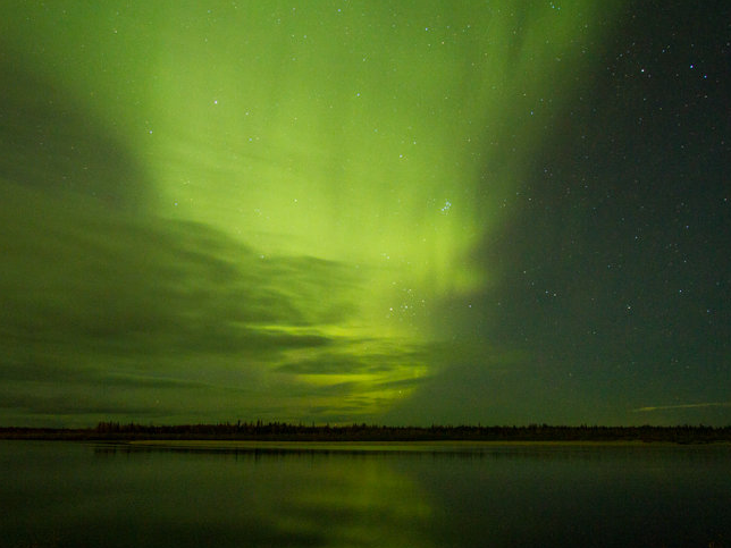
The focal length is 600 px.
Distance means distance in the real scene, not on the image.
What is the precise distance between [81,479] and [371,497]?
2295 centimetres

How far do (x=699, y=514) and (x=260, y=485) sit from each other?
25625 mm

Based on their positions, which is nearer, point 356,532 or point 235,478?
point 356,532

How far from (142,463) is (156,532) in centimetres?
3935

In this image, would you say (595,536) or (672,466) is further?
(672,466)

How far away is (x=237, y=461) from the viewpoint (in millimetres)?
63355

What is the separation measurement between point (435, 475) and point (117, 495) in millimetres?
22502

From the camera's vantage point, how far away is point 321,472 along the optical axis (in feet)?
161

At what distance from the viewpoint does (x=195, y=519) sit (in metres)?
25.5

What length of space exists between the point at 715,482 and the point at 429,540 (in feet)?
87.8

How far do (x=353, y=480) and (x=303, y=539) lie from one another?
68.8 ft

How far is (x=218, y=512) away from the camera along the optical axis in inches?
1081

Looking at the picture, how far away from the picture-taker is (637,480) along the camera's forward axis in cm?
3951

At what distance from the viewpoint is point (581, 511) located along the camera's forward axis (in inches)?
1049

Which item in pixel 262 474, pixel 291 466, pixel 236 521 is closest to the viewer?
pixel 236 521

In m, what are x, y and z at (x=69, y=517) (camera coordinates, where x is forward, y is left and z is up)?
(25.38, 12.70, -10.54)

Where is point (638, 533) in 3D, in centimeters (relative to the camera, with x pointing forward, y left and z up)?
(2115, -976, -934)

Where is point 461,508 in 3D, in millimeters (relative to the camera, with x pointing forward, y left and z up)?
(27910, -4516, -11142)

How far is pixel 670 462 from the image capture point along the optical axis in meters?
58.0

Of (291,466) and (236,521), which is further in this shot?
(291,466)

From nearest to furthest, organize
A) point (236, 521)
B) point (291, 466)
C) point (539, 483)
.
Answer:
point (236, 521) < point (539, 483) < point (291, 466)

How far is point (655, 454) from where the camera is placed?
72700 millimetres

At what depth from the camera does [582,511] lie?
1049 inches
